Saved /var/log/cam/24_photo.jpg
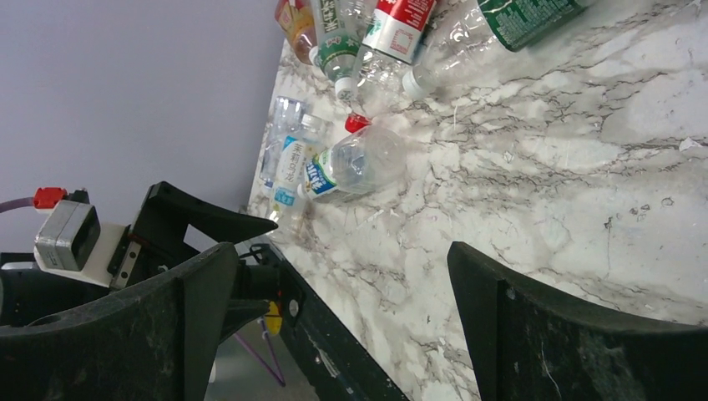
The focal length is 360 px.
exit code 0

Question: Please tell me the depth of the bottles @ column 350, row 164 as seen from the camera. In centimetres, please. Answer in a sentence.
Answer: The distance from the camera to the bottles @ column 350, row 164 is 41.4 cm.

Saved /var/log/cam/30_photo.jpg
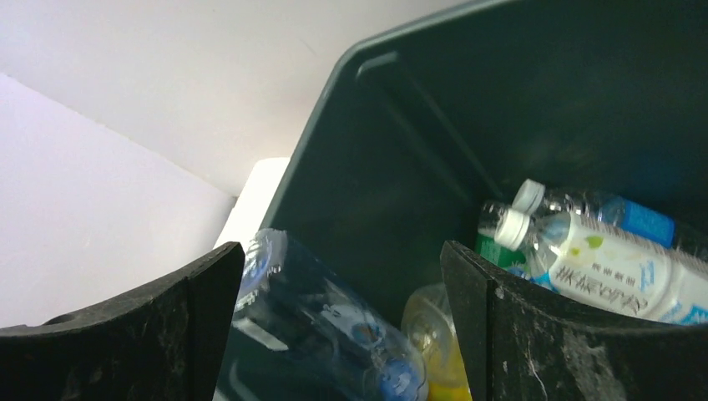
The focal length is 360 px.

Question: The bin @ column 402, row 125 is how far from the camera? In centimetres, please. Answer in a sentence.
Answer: Along the camera's viewing axis, the bin @ column 402, row 125 is 32.2 cm out.

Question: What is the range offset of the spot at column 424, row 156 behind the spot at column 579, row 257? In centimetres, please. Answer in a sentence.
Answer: The depth of the spot at column 424, row 156 minus the depth of the spot at column 579, row 257 comes out to 9.3 cm.

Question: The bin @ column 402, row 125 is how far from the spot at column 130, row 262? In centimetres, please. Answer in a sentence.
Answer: The real-world distance between the spot at column 130, row 262 and the bin @ column 402, row 125 is approximately 78.9 cm.

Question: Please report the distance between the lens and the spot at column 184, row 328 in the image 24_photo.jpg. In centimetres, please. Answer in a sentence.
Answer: Measured from the camera, the spot at column 184, row 328 in the image 24_photo.jpg is 10.4 cm away.

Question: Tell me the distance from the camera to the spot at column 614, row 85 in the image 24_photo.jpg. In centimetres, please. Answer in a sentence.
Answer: The spot at column 614, row 85 in the image 24_photo.jpg appears at a camera distance of 26.2 cm.

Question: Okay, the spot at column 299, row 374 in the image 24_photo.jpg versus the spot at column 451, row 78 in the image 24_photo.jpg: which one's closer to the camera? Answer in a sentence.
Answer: Of the spot at column 299, row 374 in the image 24_photo.jpg and the spot at column 451, row 78 in the image 24_photo.jpg, the camera is closer to the spot at column 451, row 78 in the image 24_photo.jpg.

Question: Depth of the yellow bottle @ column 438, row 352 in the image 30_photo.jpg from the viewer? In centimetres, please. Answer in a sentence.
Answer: Along the camera's viewing axis, the yellow bottle @ column 438, row 352 in the image 30_photo.jpg is 23.7 cm out.

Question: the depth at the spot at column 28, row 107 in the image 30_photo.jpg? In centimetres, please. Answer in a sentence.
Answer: From the lens, the spot at column 28, row 107 in the image 30_photo.jpg is about 70.9 cm away.

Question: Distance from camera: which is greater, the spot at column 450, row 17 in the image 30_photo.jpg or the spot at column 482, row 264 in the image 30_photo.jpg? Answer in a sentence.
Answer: Of the spot at column 450, row 17 in the image 30_photo.jpg and the spot at column 482, row 264 in the image 30_photo.jpg, the more remote from the camera is the spot at column 450, row 17 in the image 30_photo.jpg.

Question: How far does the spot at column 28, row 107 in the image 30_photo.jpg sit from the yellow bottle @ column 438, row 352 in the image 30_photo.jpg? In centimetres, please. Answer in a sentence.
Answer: The 3D distance between the yellow bottle @ column 438, row 352 in the image 30_photo.jpg and the spot at column 28, row 107 in the image 30_photo.jpg comes to 89.5 cm.

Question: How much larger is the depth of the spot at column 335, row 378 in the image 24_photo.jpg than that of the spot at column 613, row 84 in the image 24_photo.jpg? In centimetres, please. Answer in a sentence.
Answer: The spot at column 335, row 378 in the image 24_photo.jpg sits deeper in the scene than the spot at column 613, row 84 in the image 24_photo.jpg, by 23.9 cm.

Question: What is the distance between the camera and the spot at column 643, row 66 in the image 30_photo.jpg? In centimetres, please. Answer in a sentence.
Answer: The camera's distance to the spot at column 643, row 66 in the image 30_photo.jpg comes out to 20.5 cm.

